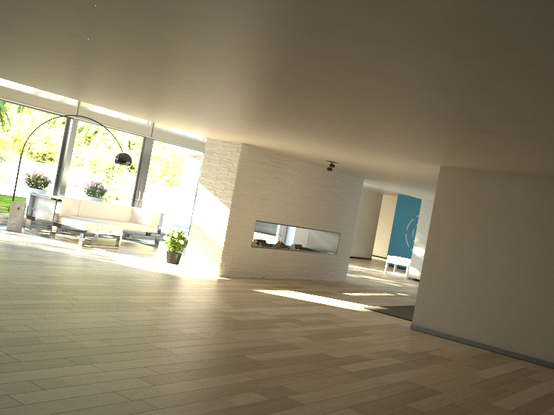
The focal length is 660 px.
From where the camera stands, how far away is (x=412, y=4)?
2.47 meters

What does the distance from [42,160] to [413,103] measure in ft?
28.9

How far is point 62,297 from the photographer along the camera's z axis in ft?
18.9

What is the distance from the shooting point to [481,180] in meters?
7.55

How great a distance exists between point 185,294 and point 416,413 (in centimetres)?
362

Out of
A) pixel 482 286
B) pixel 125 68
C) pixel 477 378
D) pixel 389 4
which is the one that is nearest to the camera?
pixel 389 4

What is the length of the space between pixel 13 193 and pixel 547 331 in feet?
26.1

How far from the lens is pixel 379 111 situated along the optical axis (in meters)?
4.91

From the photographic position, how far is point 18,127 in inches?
438

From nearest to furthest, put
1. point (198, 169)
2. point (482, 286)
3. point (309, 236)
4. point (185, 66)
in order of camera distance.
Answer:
1. point (185, 66)
2. point (482, 286)
3. point (309, 236)
4. point (198, 169)

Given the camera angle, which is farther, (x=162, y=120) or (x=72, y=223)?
(x=72, y=223)

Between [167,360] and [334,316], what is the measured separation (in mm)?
3659

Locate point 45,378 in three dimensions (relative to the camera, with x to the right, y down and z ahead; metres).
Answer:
(-1.23, 0.91, 3.48)

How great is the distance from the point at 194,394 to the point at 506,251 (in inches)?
185

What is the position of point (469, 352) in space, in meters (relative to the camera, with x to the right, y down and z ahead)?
(1.98, 1.50, 6.91)

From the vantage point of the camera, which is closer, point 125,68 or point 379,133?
point 125,68

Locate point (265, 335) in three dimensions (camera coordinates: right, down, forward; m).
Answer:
(-0.10, 1.12, 5.81)

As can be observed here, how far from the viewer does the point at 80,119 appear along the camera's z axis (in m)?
11.9

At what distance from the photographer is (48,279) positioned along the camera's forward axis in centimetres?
657

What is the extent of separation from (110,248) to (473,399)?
7.01m

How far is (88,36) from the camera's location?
4.03 m

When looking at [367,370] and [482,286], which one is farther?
[482,286]

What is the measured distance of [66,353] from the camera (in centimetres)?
403
